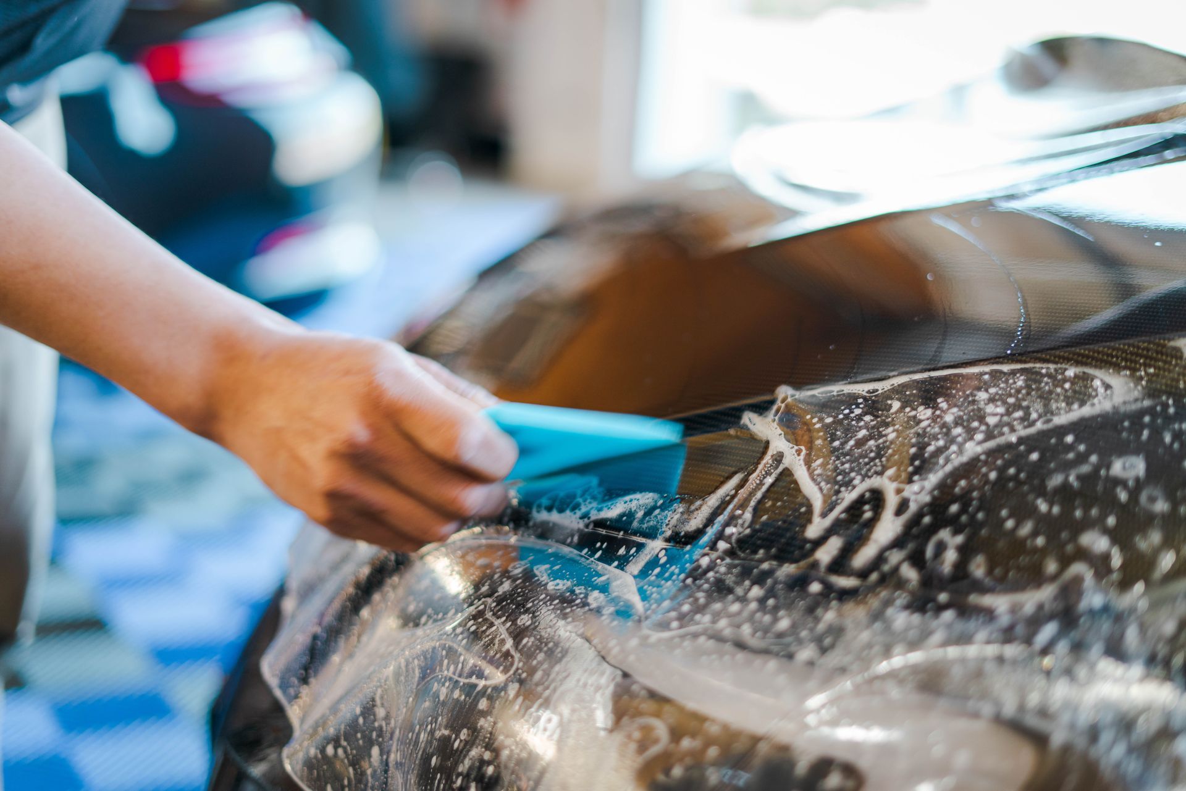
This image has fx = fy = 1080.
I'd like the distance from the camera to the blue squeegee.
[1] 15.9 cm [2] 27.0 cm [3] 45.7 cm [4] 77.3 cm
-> 3
